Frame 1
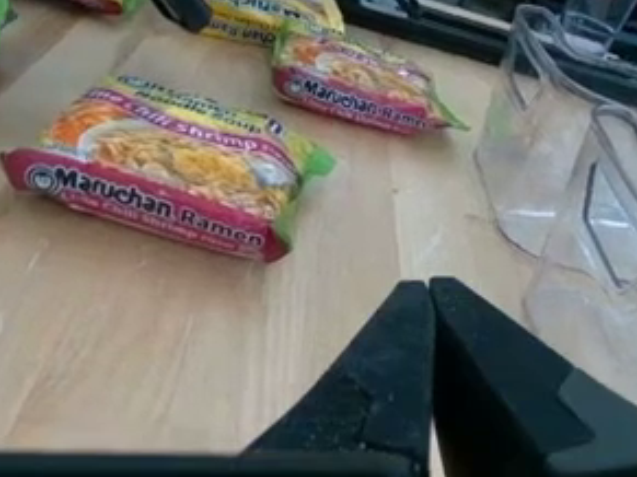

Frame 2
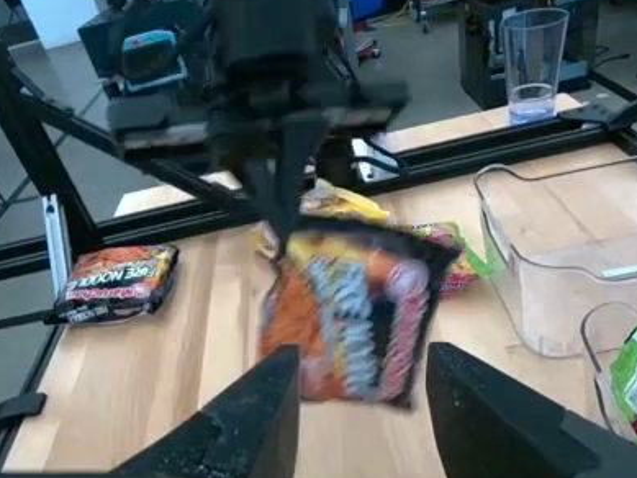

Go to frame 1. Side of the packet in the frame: left.
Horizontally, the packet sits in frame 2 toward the left.
